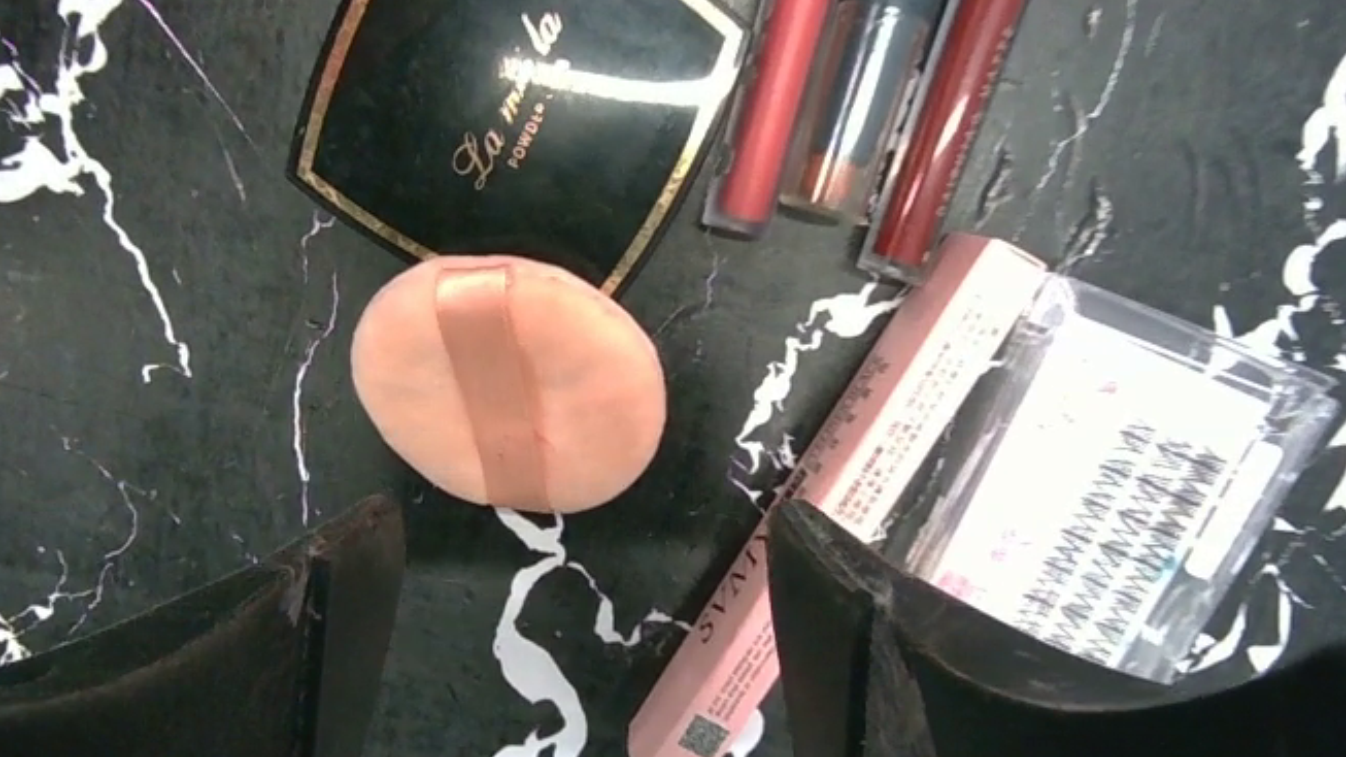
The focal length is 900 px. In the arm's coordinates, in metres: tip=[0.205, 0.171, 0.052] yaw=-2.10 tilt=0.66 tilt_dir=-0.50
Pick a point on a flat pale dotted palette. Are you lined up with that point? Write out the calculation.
Flat pale dotted palette: pixel (1120, 469)
Where the gripper would land if lowered vertically: (585, 482)
Offset right in the image: about 0.113 m
Offset up in the image: about -0.003 m
Image right, in the arm's axes = (cos(yaw), sin(yaw)) = (cos(-2.10), sin(-2.10)) = (-0.505, -0.863)
Image up, in the arm's axes = (-sin(yaw), cos(yaw)) = (0.863, -0.505)
Move = offset right * image right + offset up * image up = 0.113 * (-0.505, -0.863) + (-0.003) * (0.863, -0.505) = (-0.060, -0.096) m
New position = tip + move = (0.205, 0.171) + (-0.060, -0.096) = (0.145, 0.075) m
Distance to move = sqrt((-0.060)^2 + (-0.096)^2) = 0.113 m
Lined up (within 0.02 m)? 0.113 >= 0.02, so no
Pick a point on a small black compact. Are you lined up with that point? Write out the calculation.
Small black compact: pixel (524, 83)
Where the gripper would land if lowered vertically: (585, 482)
Offset right in the image: about -0.009 m
Offset up in the image: about 0.071 m
Image right, in the arm's axes = (cos(yaw), sin(yaw)) = (cos(-2.10), sin(-2.10)) = (-0.505, -0.863)
Image up, in the arm's axes = (-sin(yaw), cos(yaw)) = (0.863, -0.505)
Move = offset right * image right + offset up * image up = -0.009 * (-0.505, -0.863) + 0.071 * (0.863, -0.505) = (0.066, -0.028) m
New position = tip + move = (0.205, 0.171) + (0.066, -0.028) = (0.271, 0.143) m
Distance to move = sqrt(0.066^2 + (-0.028)^2) = 0.072 m
Lined up (within 0.02 m)? 0.072 >= 0.02, so no
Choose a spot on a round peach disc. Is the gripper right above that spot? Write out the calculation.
Round peach disc: pixel (506, 384)
Where the gripper would land if lowered vertically: (585, 482)
Offset right in the image: about -0.013 m
Offset up in the image: about 0.020 m
Image right, in the arm's axes = (cos(yaw), sin(yaw)) = (cos(-2.10), sin(-2.10)) = (-0.505, -0.863)
Image up, in the arm's axes = (-sin(yaw), cos(yaw)) = (0.863, -0.505)
Move = offset right * image right + offset up * image up = -0.013 * (-0.505, -0.863) + 0.020 * (0.863, -0.505) = (0.024, 0.001) m
New position = tip + move = (0.205, 0.171) + (0.024, 0.001) = (0.229, 0.172) m
Distance to move = sqrt(0.024^2 + 0.001^2) = 0.024 m
Lined up (within 0.02 m)? 0.024 >= 0.02, so no
